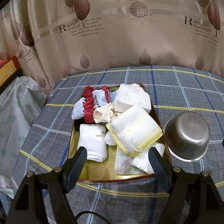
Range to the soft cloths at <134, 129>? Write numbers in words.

sixteen centimetres

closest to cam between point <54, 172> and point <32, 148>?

point <54, 172>

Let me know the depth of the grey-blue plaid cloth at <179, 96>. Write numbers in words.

twenty-nine centimetres

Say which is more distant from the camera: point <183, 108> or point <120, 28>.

point <120, 28>

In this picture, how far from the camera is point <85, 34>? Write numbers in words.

thirty-six centimetres

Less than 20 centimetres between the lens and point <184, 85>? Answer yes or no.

no

